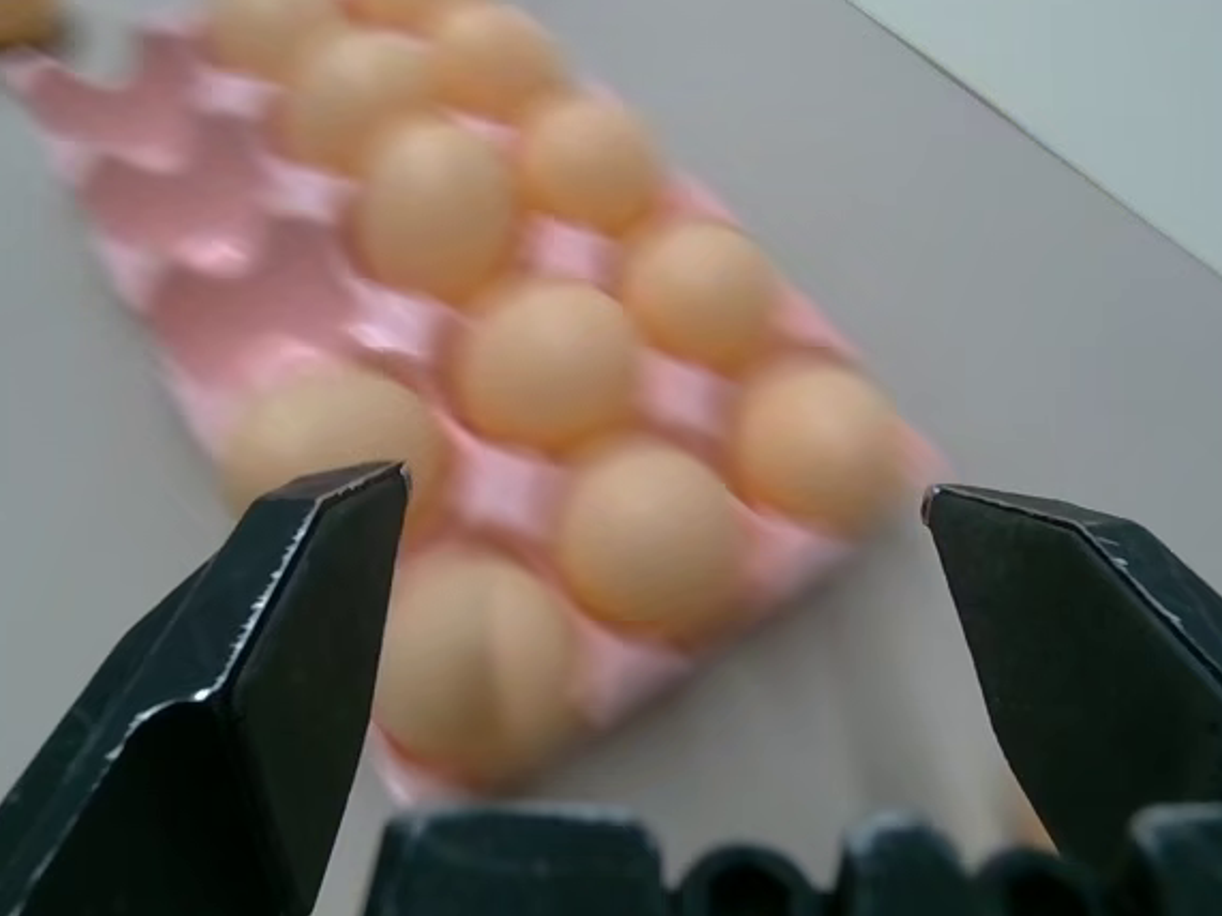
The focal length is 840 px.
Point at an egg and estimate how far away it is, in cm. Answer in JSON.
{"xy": [649, 529], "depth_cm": 16.0}
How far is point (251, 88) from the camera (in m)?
0.231
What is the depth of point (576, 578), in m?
0.164
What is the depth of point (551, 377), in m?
0.175
